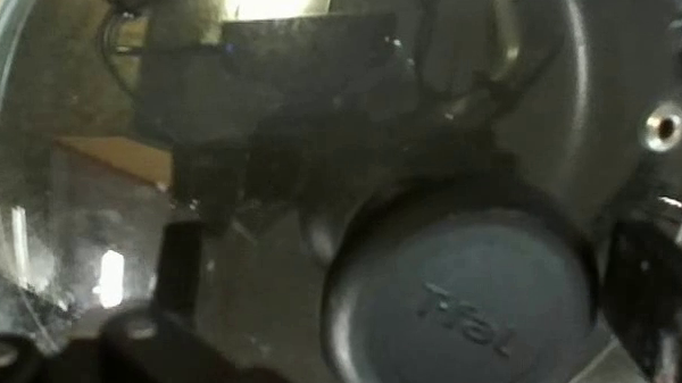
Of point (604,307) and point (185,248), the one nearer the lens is point (185,248).
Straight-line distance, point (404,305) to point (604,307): 4 centimeters.
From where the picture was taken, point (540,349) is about 18 centimeters away.
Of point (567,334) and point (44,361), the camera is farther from point (567,334).
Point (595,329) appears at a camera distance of 19 centimeters.
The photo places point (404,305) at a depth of 17 centimeters.
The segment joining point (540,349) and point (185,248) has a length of 8 centimeters.
